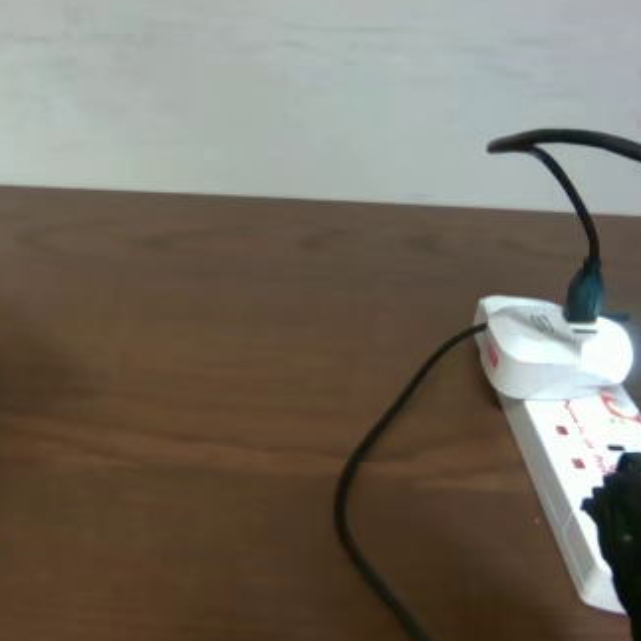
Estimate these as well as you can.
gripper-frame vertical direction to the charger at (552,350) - down
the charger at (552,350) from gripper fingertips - 0.284 meters
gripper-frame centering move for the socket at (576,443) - right 0.150 meters, then down 0.122 meters
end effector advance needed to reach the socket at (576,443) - 0.179 meters
